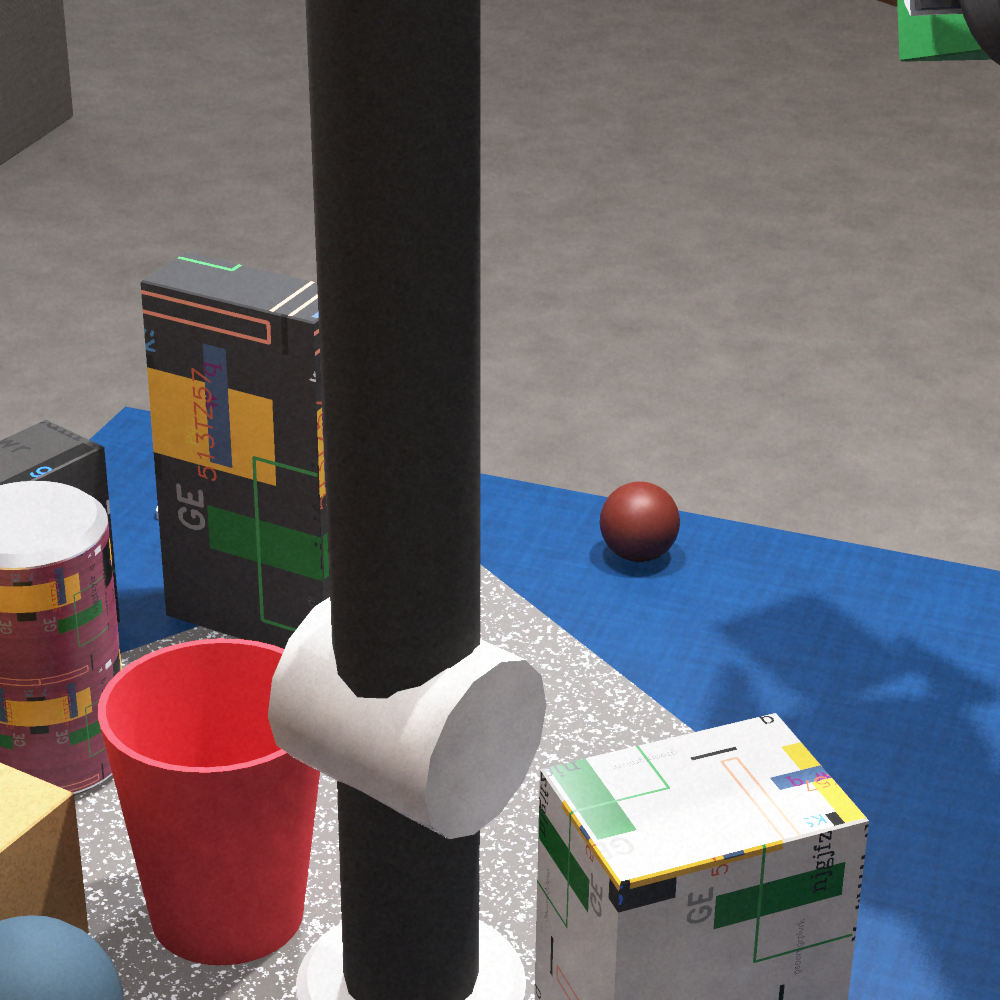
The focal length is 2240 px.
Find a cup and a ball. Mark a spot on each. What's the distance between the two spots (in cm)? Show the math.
Cup: pixel (210, 820), depth ≈ 81.1 cm
Ball: pixel (639, 521), depth ≈ 109.3 cm
Difference in the image plane ≈ 20.2 cm
Depth difference = 109.3 − 81.1 = 28.2 cm
Distance = √(difference in the image plane² + depth difference²) = √(20.2² + 28.2²) = 34.7 cm
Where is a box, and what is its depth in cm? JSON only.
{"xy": [237, 445], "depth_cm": 99.7}
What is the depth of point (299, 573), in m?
1.014
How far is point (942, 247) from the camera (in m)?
3.128
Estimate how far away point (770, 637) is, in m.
1.061
